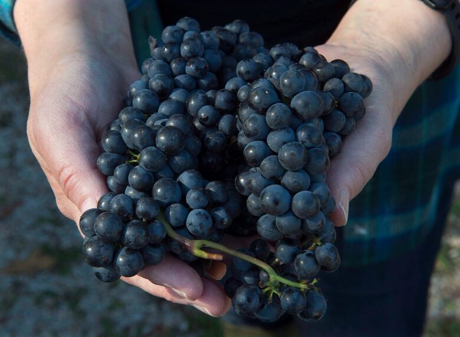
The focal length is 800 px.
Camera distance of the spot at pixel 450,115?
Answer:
60.0 cm
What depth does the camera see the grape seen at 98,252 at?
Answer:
39.9 cm
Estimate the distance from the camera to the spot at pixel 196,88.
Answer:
46.5 cm
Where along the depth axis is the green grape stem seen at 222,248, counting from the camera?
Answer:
40.8 cm
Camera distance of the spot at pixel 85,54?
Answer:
49.7 cm
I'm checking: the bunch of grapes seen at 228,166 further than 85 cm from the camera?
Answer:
no
